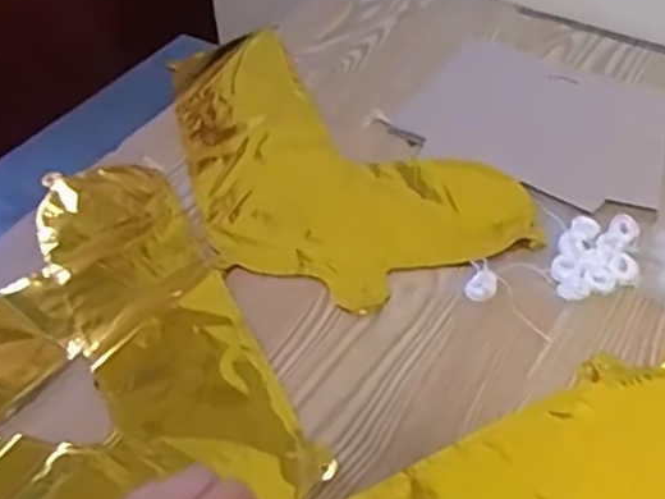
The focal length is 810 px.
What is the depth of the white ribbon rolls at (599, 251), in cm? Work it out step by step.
Endpoints: (547, 270), (639, 270)
Physical span ≈ 6.6 cm
Span in the image = 639 − 547 = 92 px
Depth = focal length × physical span ÷ span in the image = 810 × 6.6 ÷ 92 = 58.1 cm
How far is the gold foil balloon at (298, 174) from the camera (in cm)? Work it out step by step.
Endpoints: (182, 63), (496, 255)
Physical span ≈ 32.2 cm
Span in the image = √((496 − 182)² + (255 − 63)²) = 368 px
Depth = focal length × physical span ÷ span in the image = 810 × 32.2 ÷ 368 = 70.9 cm
